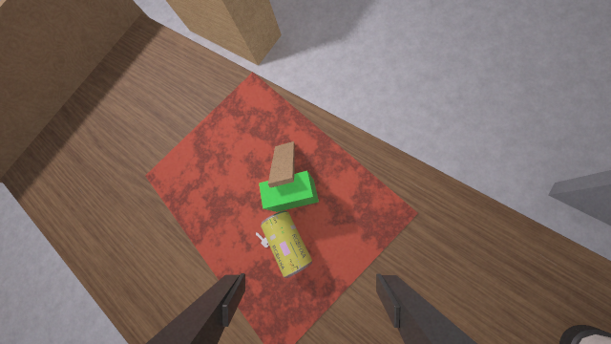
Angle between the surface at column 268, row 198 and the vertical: 90°
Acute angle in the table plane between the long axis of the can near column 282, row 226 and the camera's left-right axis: 62°
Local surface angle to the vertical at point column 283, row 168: 48°
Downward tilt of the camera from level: 72°
